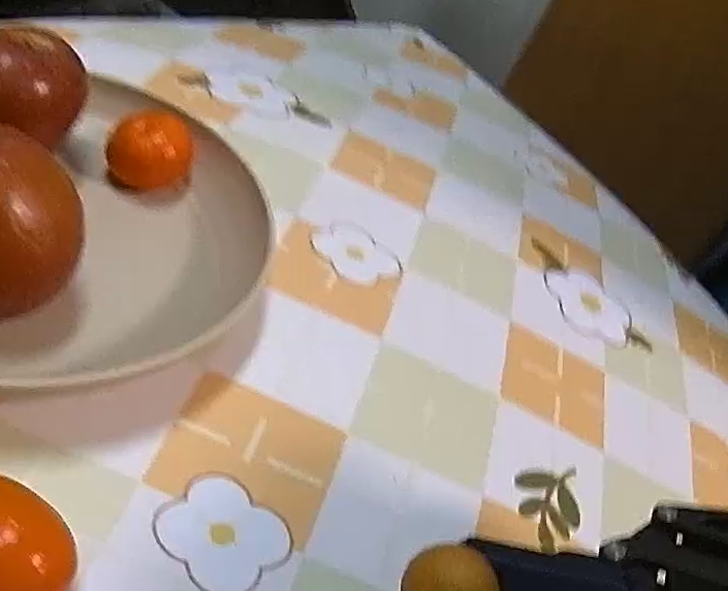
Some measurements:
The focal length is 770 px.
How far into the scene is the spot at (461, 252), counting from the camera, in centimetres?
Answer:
I'd say 39.1 centimeters.
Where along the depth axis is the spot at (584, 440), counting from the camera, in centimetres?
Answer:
Somewhere near 32.5 centimeters.
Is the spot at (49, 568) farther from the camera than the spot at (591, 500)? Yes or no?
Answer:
No
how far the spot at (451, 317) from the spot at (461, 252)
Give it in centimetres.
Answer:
5.5 centimeters or so.
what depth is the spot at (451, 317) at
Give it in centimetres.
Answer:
Looks like 34.7 centimeters.
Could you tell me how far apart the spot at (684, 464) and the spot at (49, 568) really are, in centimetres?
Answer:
29.4 centimeters
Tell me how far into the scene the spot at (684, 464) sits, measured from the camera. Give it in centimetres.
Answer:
It's 34.6 centimeters away.
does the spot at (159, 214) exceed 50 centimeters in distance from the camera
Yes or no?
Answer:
No
